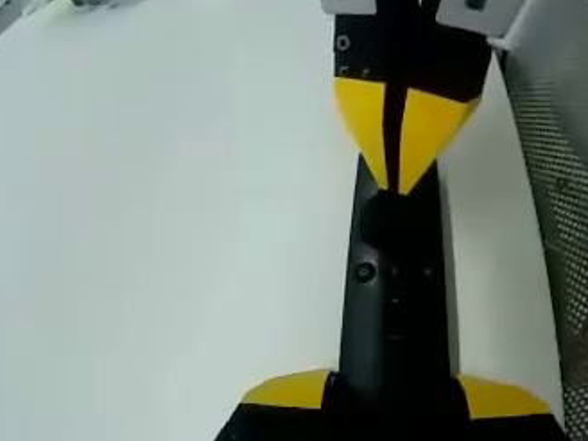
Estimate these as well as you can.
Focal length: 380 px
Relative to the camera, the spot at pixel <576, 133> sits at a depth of 15 centimetres.
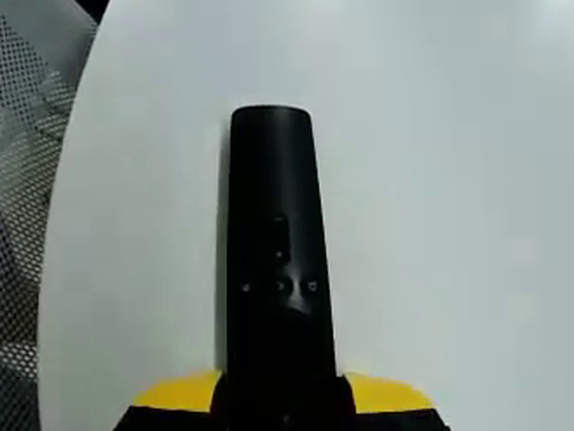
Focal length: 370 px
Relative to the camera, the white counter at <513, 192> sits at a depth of 16 centimetres.
